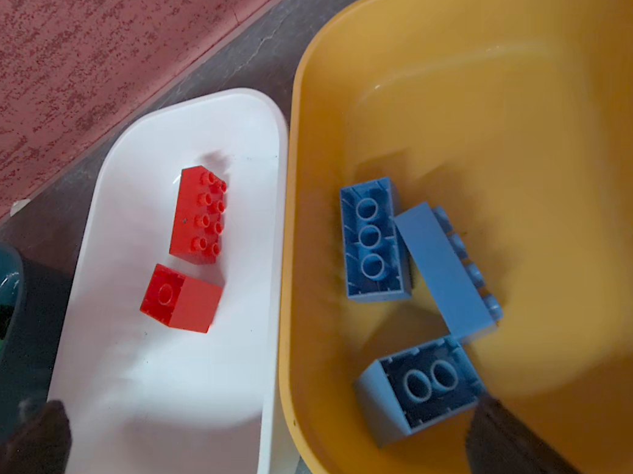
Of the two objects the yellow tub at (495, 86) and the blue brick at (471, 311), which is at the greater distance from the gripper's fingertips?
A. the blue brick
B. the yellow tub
B
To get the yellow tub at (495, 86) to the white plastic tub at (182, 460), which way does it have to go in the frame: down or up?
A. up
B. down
B
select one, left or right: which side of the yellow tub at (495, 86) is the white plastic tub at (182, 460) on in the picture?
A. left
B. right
A
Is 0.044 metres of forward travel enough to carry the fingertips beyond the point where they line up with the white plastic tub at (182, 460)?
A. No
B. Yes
A
